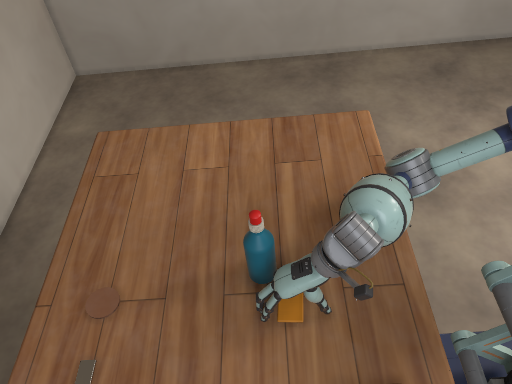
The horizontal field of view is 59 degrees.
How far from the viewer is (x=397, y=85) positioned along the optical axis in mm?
2658

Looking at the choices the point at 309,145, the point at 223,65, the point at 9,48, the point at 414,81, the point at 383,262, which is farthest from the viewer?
the point at 223,65

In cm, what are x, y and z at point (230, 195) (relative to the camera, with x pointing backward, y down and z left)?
(-110.0, 0.9, 6.2)

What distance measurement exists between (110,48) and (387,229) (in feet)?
8.74

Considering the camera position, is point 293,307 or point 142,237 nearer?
point 293,307

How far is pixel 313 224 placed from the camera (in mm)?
1015

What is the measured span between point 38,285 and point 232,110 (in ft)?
4.53

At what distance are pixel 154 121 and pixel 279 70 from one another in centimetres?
86.8

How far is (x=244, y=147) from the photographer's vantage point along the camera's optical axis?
1.22 meters

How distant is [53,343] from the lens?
87.1 cm

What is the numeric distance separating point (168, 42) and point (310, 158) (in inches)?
81.42

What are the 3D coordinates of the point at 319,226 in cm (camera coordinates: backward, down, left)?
(-101.0, 7.7, -14.3)

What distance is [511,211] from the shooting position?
6.394ft

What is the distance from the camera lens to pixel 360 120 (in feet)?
4.11

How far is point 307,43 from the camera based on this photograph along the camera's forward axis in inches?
114.98

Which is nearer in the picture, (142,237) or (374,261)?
(374,261)

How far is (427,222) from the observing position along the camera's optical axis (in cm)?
194.9

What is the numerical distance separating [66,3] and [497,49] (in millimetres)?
2672

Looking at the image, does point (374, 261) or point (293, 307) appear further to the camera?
point (374, 261)

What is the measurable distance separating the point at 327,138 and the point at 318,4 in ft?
6.00

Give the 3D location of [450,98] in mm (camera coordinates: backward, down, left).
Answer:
(-2528, -526, -1093)

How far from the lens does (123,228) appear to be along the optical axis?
105.7cm

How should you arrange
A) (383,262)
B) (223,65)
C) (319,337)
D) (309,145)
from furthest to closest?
(223,65), (309,145), (383,262), (319,337)
